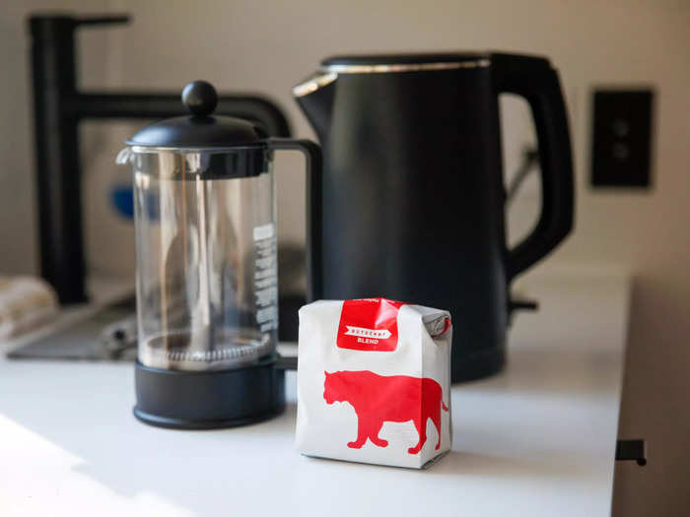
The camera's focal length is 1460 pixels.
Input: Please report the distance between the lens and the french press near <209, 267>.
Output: 0.942 m
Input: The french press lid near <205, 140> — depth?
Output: 0.881 m
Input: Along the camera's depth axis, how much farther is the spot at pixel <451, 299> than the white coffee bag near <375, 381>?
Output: 0.139 m
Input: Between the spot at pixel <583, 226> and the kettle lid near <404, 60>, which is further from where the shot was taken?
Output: the spot at pixel <583, 226>
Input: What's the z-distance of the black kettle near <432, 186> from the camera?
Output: 0.962 m
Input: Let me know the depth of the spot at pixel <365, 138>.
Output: 0.963 m
